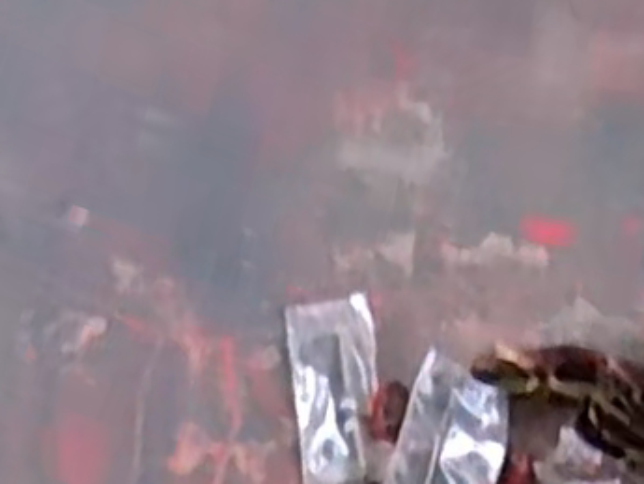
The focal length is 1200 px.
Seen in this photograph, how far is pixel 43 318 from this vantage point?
1.094m

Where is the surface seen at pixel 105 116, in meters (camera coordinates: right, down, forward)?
(-0.238, -0.137, 1.308)

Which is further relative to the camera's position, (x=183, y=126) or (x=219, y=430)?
(x=183, y=126)

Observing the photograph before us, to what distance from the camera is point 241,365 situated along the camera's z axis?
3.458 feet

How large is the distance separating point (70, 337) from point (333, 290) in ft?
0.800

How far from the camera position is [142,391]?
103.1cm

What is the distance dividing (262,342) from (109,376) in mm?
137

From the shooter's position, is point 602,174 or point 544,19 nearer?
point 602,174

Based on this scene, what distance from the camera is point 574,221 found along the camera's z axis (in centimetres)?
118.6

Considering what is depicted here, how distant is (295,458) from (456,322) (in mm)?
204

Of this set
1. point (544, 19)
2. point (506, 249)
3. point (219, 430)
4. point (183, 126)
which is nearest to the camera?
point (219, 430)

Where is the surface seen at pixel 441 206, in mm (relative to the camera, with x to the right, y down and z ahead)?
(118, -36, 1200)

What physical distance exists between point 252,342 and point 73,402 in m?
0.164

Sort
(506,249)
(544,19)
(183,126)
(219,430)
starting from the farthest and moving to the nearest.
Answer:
1. (544,19)
2. (183,126)
3. (506,249)
4. (219,430)

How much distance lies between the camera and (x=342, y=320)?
107.0 centimetres

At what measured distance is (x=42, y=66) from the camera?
1367 mm

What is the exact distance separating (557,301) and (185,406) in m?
0.349

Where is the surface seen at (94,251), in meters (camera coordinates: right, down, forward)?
(-0.220, 0.009, 1.158)

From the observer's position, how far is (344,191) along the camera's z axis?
1220 millimetres

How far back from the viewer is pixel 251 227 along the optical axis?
1.180m

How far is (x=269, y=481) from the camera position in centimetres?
96.9

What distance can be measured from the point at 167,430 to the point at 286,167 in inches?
13.80

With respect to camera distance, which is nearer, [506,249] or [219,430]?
[219,430]
